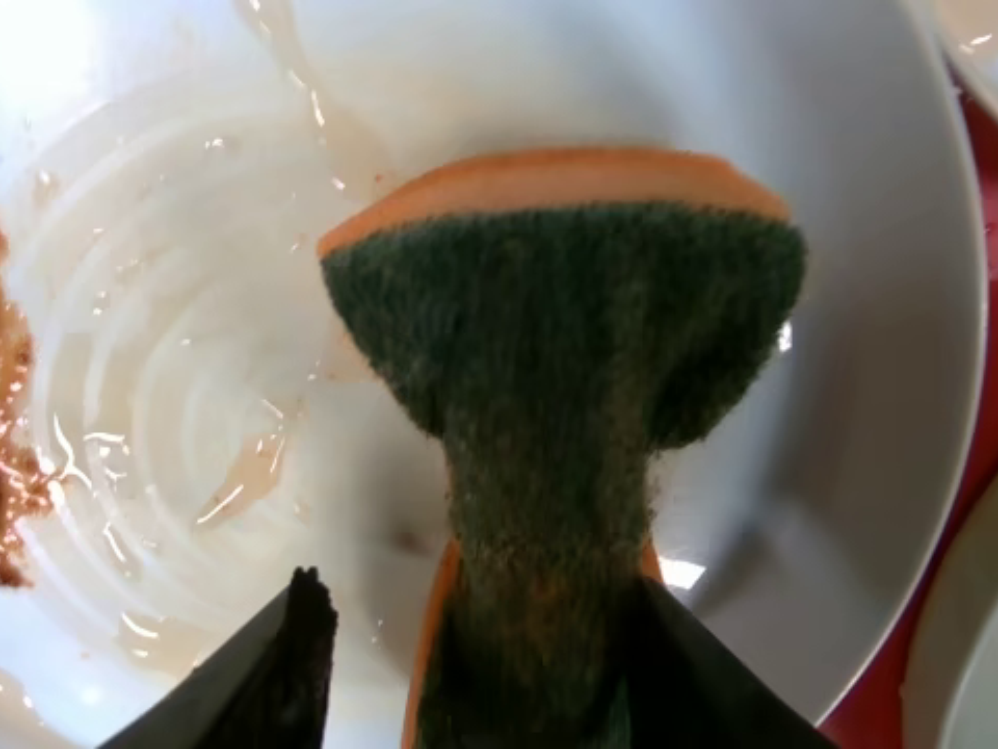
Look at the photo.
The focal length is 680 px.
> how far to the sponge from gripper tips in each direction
0.4 inches to the right, 2.0 inches up and 0.3 inches back, relative to the hand.
